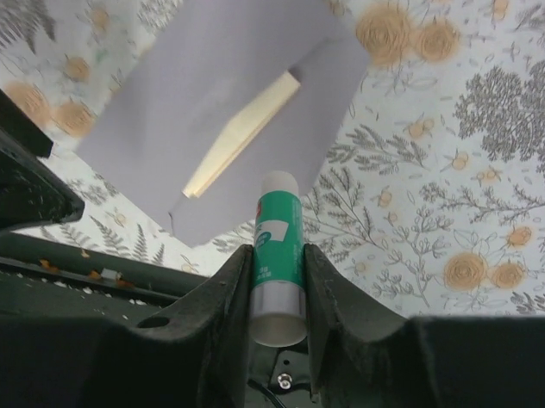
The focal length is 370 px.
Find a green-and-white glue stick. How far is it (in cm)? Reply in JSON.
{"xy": [278, 321], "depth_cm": 11.5}
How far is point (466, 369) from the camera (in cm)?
3.1
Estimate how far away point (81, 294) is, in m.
0.354
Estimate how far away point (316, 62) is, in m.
0.287
